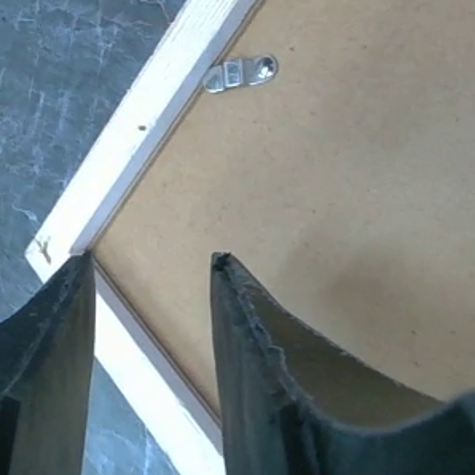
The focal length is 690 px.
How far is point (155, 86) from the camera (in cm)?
20.6
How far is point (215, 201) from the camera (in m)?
0.20
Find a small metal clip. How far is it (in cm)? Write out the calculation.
Position in the image: (244, 70)
Opposite edges: (202, 80), (277, 65)
Size in the image = sqrt((277 - 202)^2 + (80 - 65)^2) = 76 px
Real size ≈ 2.3 cm
Depth = focal length * real size / size in the image = 690 * 2.3 / 76 = 20.9 cm
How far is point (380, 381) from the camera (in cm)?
8.1
